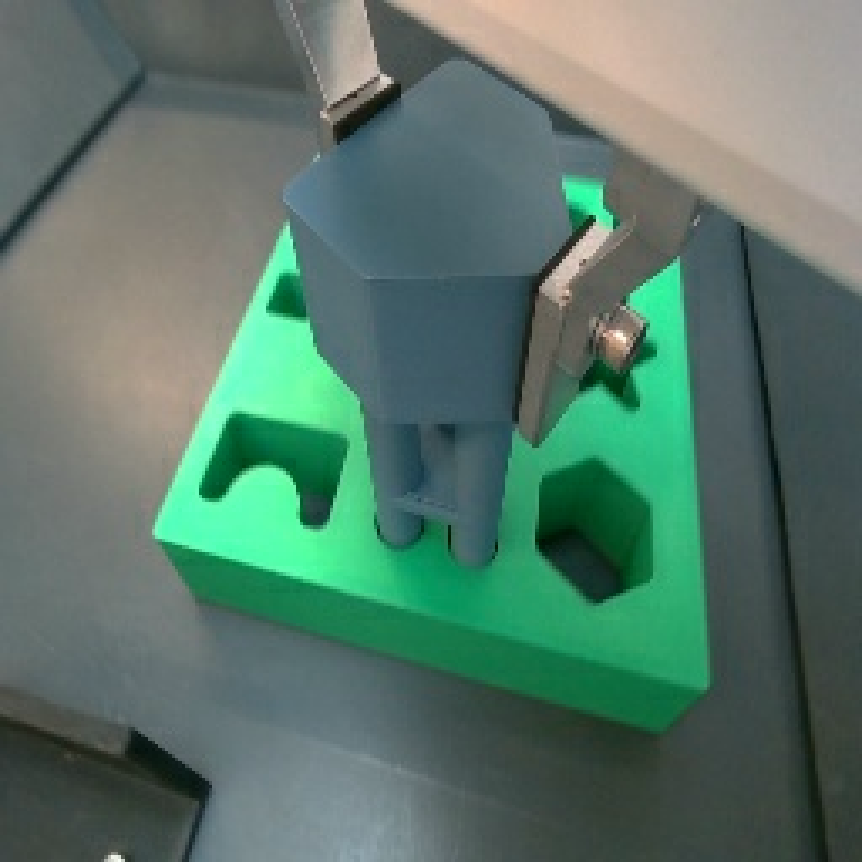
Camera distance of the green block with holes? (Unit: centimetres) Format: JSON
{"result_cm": 25.6}
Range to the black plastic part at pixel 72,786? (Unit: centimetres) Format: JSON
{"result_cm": 22.4}
